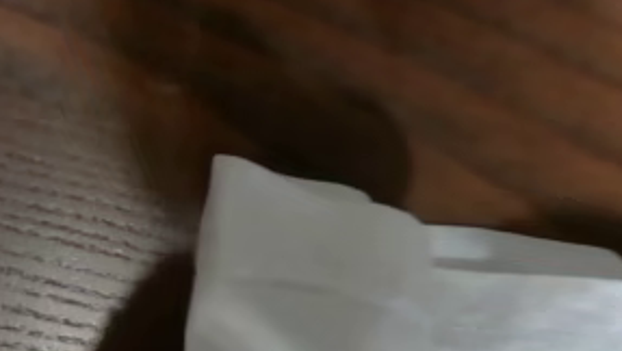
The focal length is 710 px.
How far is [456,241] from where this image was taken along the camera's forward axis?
0.17 m

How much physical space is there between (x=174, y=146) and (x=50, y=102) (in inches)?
1.04

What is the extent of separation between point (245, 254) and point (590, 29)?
96 millimetres

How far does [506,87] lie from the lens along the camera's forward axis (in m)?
0.16

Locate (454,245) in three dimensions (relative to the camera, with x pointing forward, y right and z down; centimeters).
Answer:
(16.6, 3.4, 1.7)

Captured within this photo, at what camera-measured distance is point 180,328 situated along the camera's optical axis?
0.16m

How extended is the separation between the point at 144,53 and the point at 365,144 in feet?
0.17

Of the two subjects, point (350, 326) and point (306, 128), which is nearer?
point (350, 326)

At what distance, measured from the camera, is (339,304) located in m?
0.14

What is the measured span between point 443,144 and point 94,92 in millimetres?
77

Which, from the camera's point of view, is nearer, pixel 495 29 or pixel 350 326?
pixel 350 326

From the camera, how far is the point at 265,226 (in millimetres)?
138

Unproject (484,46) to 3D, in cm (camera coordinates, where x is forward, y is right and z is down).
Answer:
(16.1, 3.9, -2.9)

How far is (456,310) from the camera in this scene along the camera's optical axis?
16.1cm

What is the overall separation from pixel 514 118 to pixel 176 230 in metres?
0.08

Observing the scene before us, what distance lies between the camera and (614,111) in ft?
0.55

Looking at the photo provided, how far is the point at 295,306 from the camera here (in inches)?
5.31

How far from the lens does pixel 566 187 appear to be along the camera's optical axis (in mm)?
170

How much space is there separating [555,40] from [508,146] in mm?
26

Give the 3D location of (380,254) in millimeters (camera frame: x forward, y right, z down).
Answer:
(143, 14, 16)

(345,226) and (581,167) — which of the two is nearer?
(345,226)
